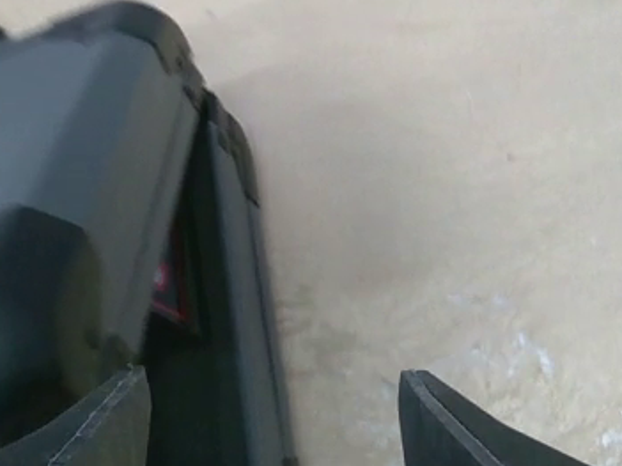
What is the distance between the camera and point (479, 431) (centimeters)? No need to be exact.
around 10 centimeters

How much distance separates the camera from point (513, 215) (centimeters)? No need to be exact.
around 33 centimeters

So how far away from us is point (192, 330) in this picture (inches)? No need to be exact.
around 12 inches

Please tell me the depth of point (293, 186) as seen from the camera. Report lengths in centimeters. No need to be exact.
around 36 centimeters

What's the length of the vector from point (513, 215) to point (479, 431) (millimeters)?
around 236 millimeters

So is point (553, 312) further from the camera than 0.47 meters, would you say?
no

